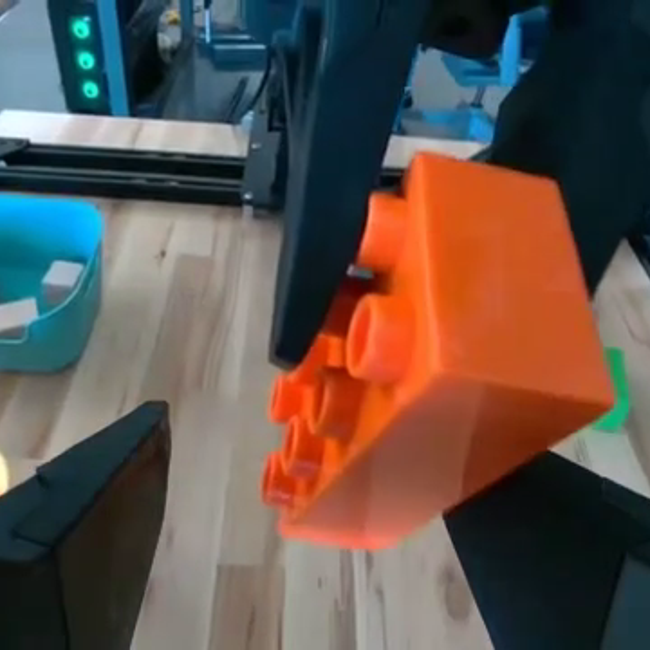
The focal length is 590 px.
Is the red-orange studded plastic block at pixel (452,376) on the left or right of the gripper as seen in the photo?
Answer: right
